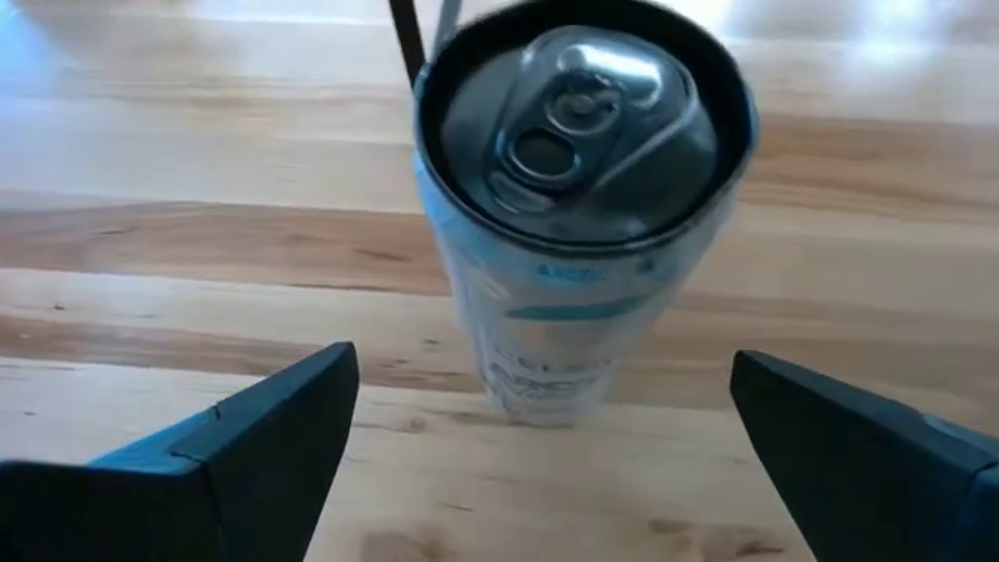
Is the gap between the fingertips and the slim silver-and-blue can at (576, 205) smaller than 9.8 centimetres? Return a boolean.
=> true
